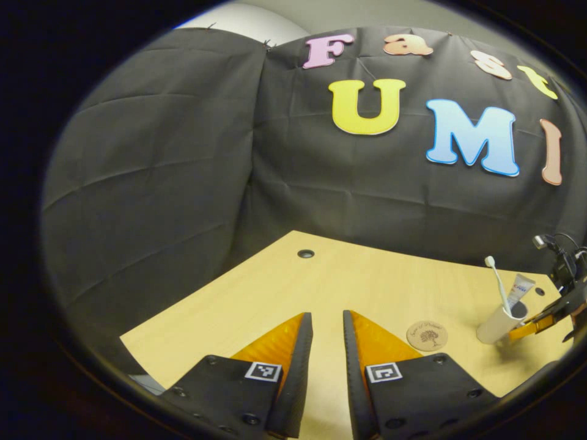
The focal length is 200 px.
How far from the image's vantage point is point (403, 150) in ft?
2.305

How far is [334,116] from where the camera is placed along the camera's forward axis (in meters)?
0.847

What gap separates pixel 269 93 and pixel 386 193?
104.0 cm

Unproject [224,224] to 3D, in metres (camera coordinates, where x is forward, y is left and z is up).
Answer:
(1.144, 0.422, -0.028)

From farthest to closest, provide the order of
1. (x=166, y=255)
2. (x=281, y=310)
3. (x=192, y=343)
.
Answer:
1. (x=166, y=255)
2. (x=281, y=310)
3. (x=192, y=343)

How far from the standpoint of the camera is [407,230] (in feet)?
2.481

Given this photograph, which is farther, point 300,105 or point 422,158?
point 300,105

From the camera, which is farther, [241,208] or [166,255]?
[241,208]

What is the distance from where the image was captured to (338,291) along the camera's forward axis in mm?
499

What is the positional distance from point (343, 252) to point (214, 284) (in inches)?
19.06

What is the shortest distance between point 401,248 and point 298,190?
0.618 meters

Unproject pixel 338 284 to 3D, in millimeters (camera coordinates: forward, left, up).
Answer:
(533, -126, -215)

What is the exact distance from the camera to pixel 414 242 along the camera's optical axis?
0.746 metres

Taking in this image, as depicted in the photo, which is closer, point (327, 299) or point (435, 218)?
point (327, 299)

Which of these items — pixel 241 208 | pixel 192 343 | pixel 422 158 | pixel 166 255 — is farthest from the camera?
pixel 241 208

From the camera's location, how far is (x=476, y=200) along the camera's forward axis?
54.4 centimetres

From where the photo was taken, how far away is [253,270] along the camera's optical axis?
621 mm

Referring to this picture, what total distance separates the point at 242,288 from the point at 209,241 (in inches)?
25.43

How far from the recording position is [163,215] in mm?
813

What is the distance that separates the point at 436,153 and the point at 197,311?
1.050 metres

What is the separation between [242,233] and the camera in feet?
4.135

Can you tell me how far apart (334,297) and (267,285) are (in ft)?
0.644

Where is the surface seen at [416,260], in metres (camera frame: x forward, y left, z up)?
(0.611, -0.454, -0.173)
